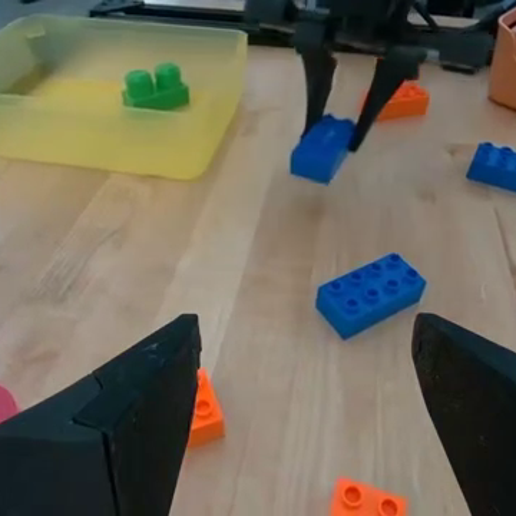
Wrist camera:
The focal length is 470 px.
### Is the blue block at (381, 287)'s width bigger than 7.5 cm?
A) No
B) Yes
A

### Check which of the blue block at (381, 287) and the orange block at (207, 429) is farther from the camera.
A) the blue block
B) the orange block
A

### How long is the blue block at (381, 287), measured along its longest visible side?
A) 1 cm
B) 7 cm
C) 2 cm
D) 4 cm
B

